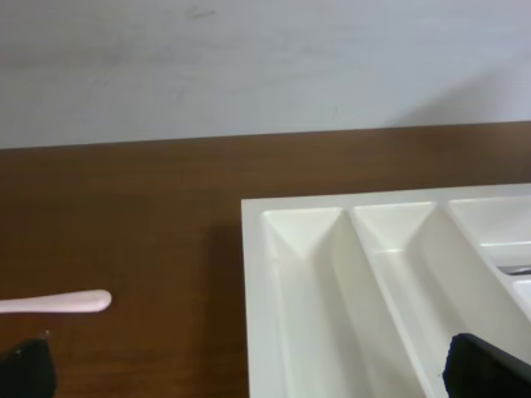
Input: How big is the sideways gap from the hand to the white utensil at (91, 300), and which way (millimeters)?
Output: left: 133
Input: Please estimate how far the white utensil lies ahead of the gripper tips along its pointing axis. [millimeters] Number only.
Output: 202
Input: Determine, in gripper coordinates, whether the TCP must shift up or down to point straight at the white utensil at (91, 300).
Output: down
